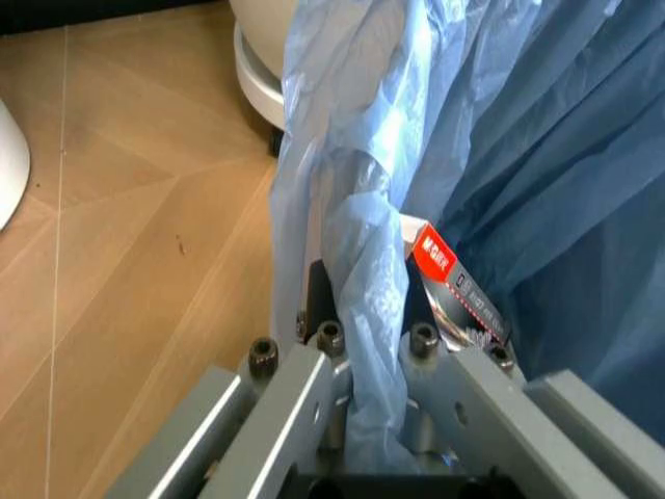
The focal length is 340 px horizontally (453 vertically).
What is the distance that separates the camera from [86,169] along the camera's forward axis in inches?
24.82

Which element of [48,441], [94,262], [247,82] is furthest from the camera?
[247,82]

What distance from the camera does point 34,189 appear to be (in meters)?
0.60

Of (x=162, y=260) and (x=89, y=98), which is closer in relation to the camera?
(x=162, y=260)

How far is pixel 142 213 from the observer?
59.7 centimetres

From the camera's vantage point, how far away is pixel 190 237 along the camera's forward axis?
585 millimetres

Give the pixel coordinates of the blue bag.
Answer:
[354, 260]

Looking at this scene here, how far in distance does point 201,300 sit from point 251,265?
0.297 ft

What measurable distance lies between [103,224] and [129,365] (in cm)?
21.2

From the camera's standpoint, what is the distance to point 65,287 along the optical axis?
530 millimetres

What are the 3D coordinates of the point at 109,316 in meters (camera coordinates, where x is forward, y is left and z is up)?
(0.516, 0.338, -0.074)

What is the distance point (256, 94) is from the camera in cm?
62.0

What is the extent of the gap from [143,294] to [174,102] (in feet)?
1.14

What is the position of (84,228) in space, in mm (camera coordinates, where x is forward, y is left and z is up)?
(577, 422, 31)

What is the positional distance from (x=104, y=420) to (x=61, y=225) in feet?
0.94

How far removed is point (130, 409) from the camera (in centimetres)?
46.4

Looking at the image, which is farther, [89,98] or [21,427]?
[89,98]

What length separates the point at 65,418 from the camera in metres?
0.45
